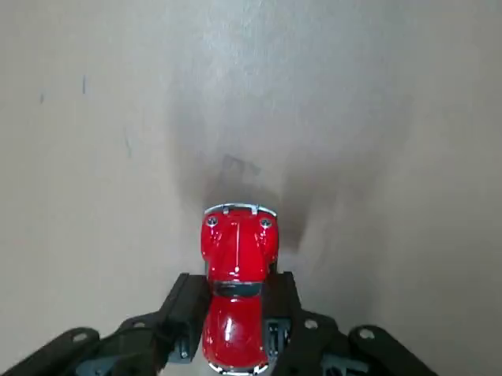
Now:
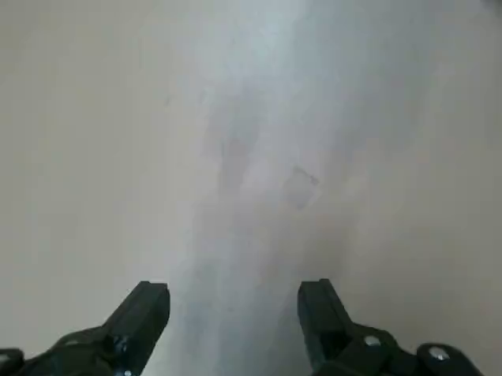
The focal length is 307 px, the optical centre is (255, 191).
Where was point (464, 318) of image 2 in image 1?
[477, 315]
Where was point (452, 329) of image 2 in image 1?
[463, 331]
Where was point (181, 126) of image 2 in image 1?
[66, 132]
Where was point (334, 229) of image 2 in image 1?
[290, 232]
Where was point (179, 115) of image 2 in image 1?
[60, 118]
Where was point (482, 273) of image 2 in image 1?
[493, 256]
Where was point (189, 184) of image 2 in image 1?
[95, 205]
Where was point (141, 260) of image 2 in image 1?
[60, 307]
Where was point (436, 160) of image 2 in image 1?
[410, 119]
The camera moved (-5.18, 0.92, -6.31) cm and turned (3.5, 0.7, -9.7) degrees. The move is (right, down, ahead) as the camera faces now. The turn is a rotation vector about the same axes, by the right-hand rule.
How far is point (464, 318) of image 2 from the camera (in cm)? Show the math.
Same point in image 1: (477, 315)
Lens distortion: small
With the camera's turn undone = (477, 315) rotated by (-3.5, -0.7, 9.7) degrees = (452, 373)
Shift in y = 373 - 318 = 55 px
Pixels from centre = 373 - 191 = 182 px
Depth = (focal length × move down - pixels from centre × move ahead) / shift = (307 × 0.92 - 182 × (-6.31)) / 55 = (282.44 - (-1148.42)) / 55 = 1430.86 / 55 = 26.0 cm
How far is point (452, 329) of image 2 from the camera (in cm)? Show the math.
Same point in image 1: (463, 331)
Lens distortion: small
With the camera's turn undone = (463, 331) rotated by (-3.5, -0.7, 9.7) degrees = (436, 387)
Shift in y = 387 - 329 = 58 px
Pixels from centre = 387 - 191 = 196 px
Depth = (focal length × move down - pixels from centre × move ahead) / shift = (307 × 0.92 - 196 × (-6.31)) / 58 = (282.44 - (-1236.76)) / 58 = 1519.2 / 58 = 26.2 cm
